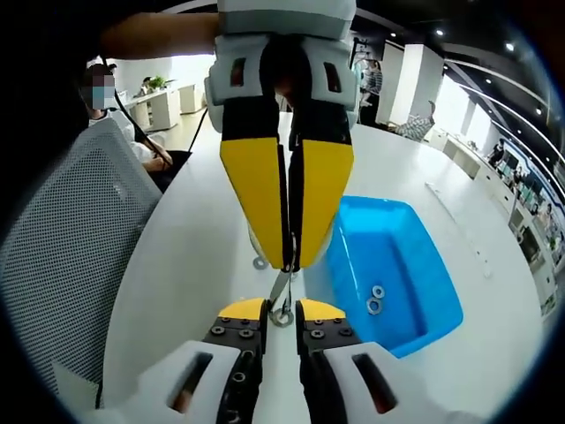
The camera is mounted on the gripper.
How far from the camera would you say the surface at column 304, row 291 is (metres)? 0.170 metres
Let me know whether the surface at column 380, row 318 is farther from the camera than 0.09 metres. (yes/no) yes
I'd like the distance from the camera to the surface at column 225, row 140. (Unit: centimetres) 6.1 centimetres
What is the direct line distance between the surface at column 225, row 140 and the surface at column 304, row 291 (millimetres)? 154 millimetres
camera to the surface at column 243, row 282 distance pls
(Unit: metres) 0.170 metres
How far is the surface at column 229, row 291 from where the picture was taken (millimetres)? 161 millimetres
